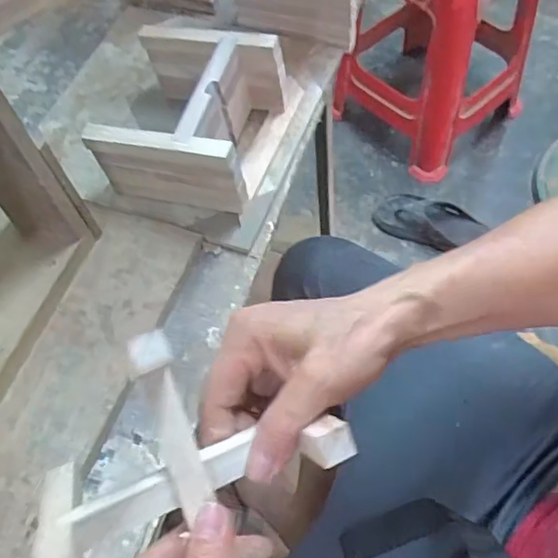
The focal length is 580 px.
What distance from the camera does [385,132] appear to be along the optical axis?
136.2 cm

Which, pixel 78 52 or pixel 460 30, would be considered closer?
pixel 78 52

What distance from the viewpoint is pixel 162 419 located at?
1.047ft

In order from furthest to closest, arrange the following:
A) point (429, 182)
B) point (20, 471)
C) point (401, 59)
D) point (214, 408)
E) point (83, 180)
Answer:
point (401, 59) → point (429, 182) → point (83, 180) → point (20, 471) → point (214, 408)

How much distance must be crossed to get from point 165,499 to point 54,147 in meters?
0.464

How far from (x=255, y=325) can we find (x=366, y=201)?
1.036 m

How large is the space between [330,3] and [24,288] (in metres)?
0.442

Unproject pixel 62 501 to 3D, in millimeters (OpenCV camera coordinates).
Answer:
(-119, 122, 319)

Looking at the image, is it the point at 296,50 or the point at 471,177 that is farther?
the point at 471,177

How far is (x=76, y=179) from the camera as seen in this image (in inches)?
24.51

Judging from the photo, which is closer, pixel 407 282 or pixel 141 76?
pixel 407 282

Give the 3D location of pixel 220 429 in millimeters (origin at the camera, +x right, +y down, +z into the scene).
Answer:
(-34, 87, 335)

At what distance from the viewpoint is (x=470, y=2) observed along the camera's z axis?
3.337ft

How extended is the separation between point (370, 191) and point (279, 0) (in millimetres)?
714

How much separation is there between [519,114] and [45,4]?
110.6cm

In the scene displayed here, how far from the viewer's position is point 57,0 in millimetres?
750

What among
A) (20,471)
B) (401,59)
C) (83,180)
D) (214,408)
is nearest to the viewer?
(214,408)

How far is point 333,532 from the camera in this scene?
502 millimetres

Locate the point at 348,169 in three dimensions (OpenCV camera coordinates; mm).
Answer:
(165, -262, 1378)

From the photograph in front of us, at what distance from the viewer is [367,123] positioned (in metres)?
1.393

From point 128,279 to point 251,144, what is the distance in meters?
0.194

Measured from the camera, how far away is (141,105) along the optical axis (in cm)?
66.0

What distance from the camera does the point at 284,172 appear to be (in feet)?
2.012
